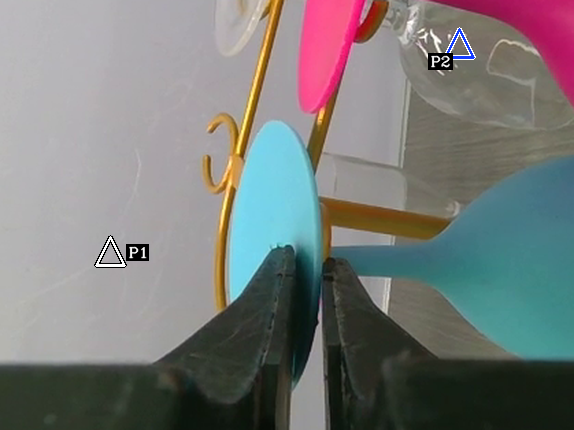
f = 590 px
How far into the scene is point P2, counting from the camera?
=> 0.251 m.
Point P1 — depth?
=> 0.660 m.
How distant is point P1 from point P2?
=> 0.501 m.
